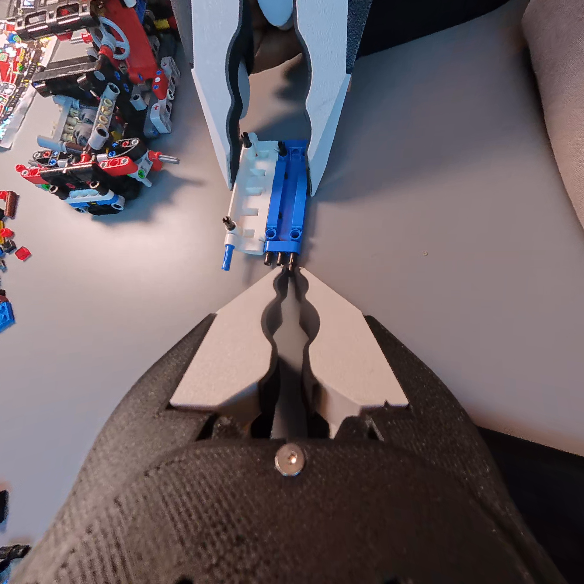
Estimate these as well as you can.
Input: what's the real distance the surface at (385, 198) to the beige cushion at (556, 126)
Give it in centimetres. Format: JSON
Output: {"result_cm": 10.7}
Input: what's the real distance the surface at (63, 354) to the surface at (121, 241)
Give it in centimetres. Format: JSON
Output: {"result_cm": 8.6}
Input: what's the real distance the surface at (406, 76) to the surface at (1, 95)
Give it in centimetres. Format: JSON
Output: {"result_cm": 38.6}
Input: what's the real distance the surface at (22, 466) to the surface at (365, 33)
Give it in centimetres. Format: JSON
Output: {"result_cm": 37.7}
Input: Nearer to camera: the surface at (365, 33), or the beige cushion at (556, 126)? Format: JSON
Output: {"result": "beige cushion at (556, 126)"}
